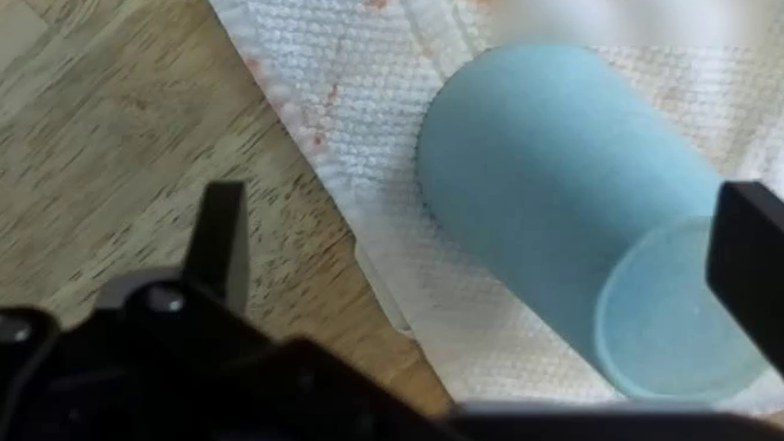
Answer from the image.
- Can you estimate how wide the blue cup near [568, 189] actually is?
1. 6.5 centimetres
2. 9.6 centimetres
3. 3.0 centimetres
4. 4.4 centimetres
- 1
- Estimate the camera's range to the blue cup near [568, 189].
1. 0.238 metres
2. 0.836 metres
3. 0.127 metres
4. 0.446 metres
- 1
